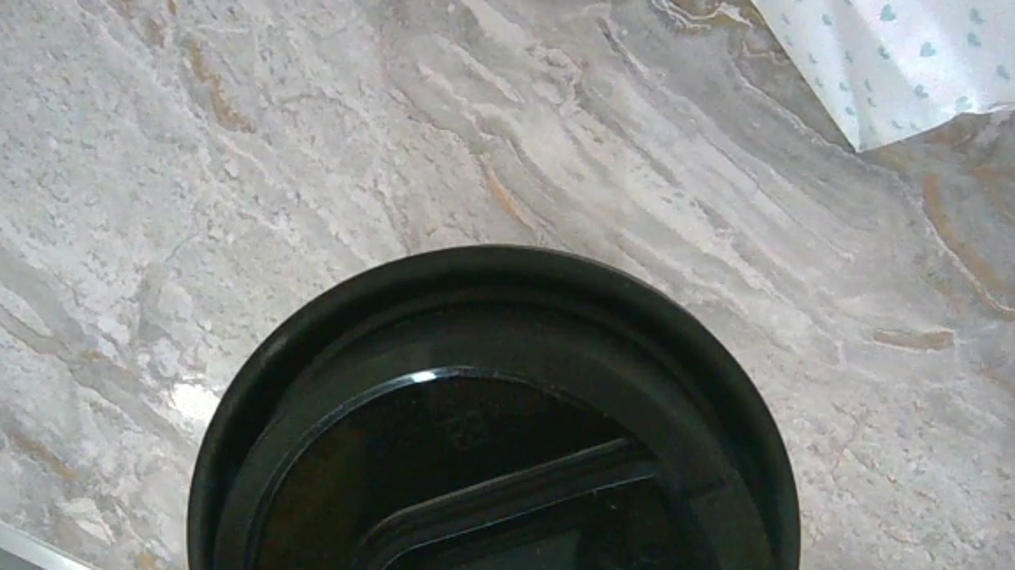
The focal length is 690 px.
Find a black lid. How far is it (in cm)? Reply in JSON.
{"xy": [494, 541], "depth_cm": 8.3}
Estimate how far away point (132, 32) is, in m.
0.217
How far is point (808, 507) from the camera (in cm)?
22.6
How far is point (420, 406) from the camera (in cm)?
8.1
